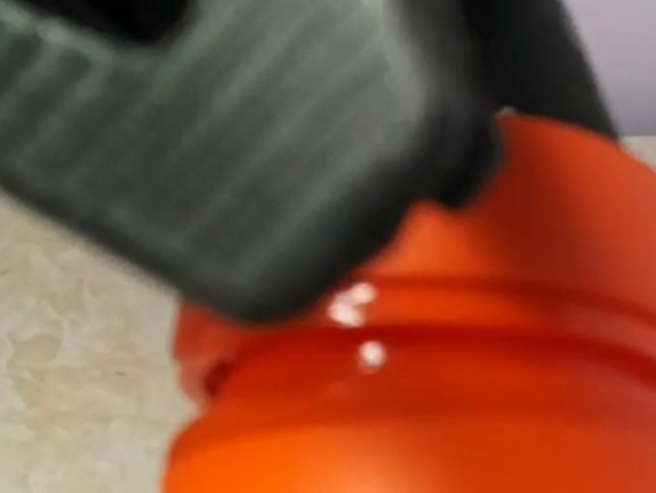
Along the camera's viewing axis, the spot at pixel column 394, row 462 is 2.6 inches out.
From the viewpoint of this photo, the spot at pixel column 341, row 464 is 2.6 inches away.
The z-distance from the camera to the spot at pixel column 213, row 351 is 3.1 inches.
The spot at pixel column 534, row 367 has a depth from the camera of 2.7 inches.
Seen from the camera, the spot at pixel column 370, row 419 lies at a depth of 2.7 inches.
